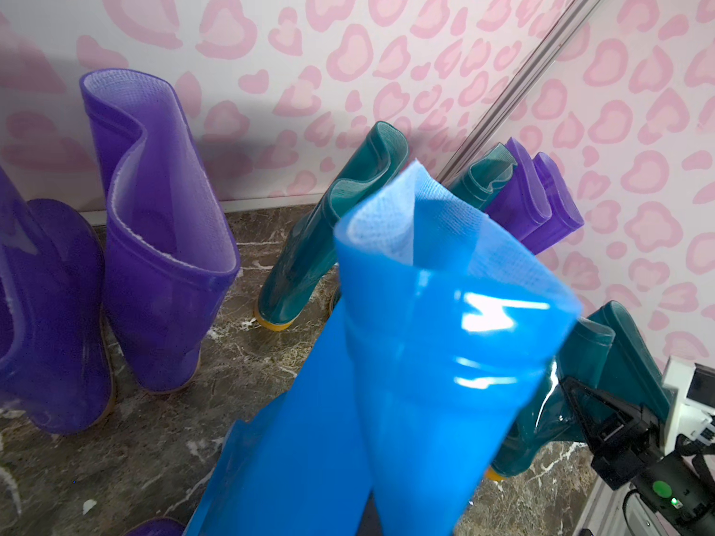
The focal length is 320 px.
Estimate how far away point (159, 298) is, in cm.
19.1
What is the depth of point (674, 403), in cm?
31.9
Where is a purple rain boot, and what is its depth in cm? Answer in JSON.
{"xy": [178, 294], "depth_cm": 18.5}
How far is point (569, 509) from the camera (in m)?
0.581
